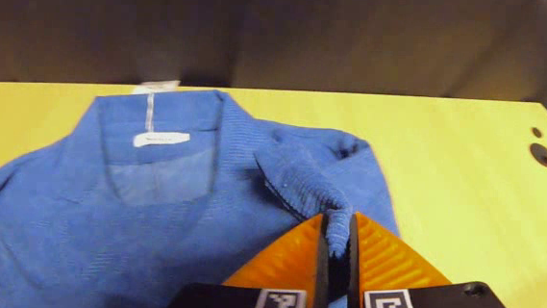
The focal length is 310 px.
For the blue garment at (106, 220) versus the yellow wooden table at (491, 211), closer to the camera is the blue garment.
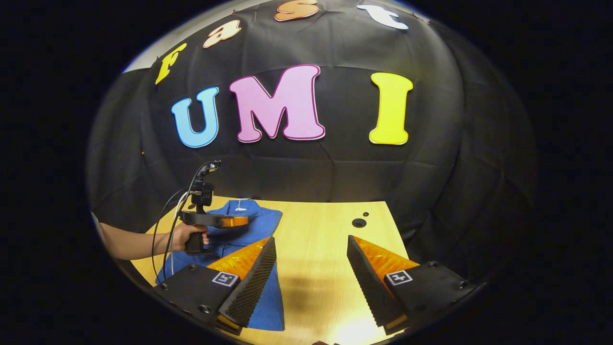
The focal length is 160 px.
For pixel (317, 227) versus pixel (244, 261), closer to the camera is pixel (244, 261).
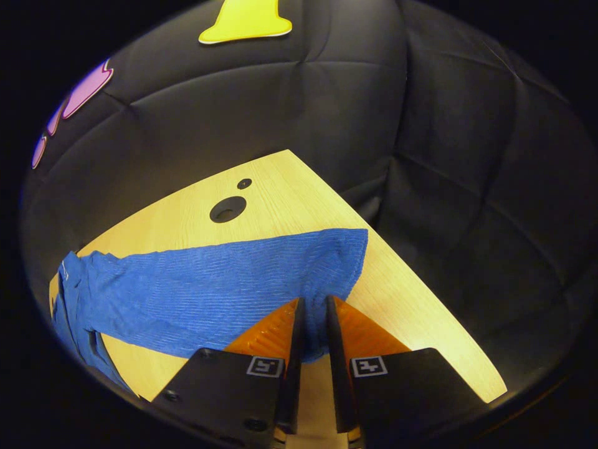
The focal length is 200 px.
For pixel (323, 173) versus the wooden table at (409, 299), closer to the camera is the wooden table at (409, 299).
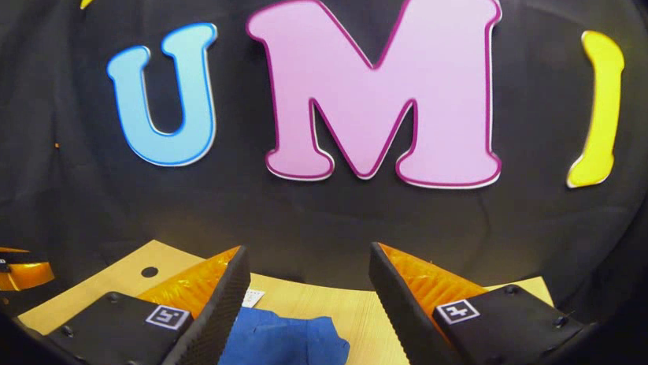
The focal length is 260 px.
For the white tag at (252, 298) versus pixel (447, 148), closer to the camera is pixel (447, 148).
